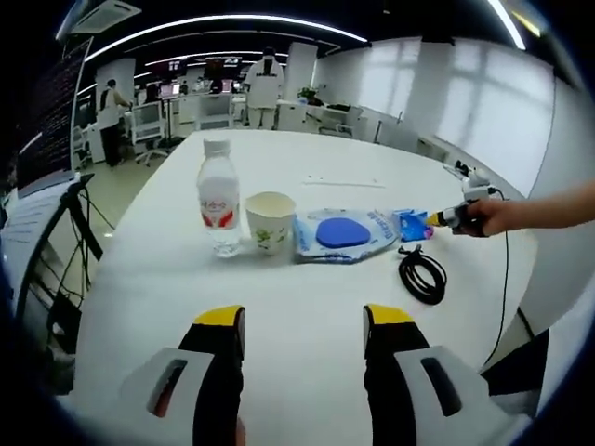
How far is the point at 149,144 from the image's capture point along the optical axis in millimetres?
2181

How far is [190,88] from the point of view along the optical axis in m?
2.240

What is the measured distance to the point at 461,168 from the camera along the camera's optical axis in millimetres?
1296

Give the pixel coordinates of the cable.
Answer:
[424, 275]

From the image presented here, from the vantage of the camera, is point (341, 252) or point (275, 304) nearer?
point (275, 304)

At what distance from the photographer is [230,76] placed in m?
2.233

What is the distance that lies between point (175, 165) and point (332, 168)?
51.5cm

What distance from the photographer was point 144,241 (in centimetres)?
26.9

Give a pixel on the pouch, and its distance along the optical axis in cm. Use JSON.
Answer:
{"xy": [342, 234], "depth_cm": 35.9}

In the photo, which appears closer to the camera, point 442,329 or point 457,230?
point 442,329

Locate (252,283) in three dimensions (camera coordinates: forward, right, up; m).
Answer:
(0.260, -0.073, -0.084)

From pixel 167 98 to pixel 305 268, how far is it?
10.892 ft

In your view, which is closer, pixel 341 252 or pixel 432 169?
pixel 341 252

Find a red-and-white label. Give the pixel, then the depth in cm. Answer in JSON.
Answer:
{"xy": [218, 209], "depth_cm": 22.6}

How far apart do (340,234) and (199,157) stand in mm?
523

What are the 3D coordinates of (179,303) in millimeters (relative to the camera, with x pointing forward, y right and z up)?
(209, -167, -107)

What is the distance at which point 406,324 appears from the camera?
0.077 m

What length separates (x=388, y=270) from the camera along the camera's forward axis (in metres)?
0.320

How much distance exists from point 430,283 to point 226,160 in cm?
39.3

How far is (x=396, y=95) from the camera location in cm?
273.8
